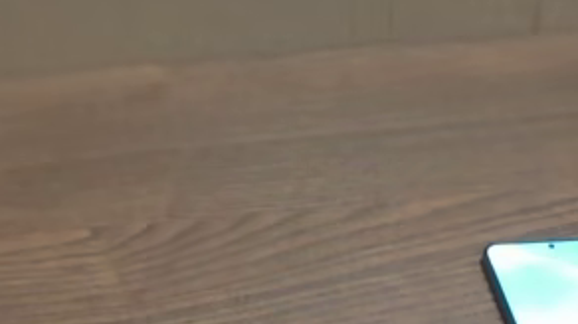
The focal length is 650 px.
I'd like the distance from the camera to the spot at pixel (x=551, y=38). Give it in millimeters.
Approximately 619 millimeters.

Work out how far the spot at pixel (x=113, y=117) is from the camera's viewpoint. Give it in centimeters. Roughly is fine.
Looks like 52 centimeters.

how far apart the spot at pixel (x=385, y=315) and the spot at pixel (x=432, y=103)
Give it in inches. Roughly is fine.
About 9 inches apart.

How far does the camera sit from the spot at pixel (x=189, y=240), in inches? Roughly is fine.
Somewhere near 15 inches.

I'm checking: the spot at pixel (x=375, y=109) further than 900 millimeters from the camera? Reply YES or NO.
NO.

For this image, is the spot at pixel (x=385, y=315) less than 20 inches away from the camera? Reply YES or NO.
YES.

